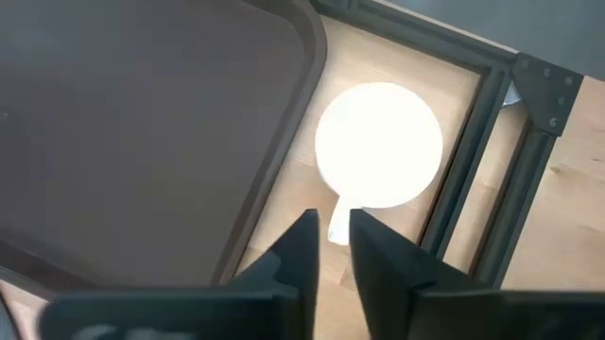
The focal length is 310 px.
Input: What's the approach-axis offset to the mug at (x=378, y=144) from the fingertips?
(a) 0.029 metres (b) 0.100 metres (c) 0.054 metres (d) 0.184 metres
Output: (b)
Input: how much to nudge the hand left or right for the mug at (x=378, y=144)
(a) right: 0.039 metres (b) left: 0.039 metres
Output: (a)
